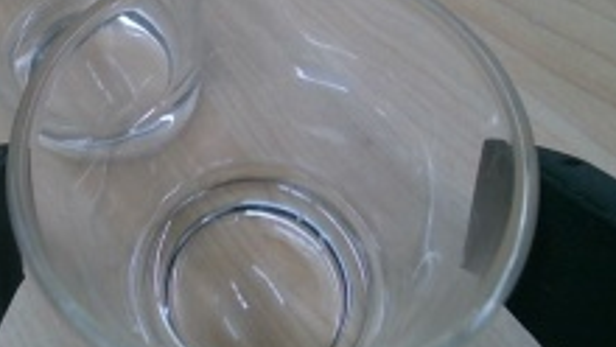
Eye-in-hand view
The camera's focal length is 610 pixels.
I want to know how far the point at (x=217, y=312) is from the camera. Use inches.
about 6.0 inches
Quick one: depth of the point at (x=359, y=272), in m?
about 0.154 metres
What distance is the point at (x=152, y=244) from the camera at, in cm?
about 15.4 centimetres
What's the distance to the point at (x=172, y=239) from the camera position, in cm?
about 15.9 centimetres
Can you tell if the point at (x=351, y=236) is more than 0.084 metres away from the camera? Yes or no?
yes
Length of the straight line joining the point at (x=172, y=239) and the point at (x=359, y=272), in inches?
about 1.9 inches
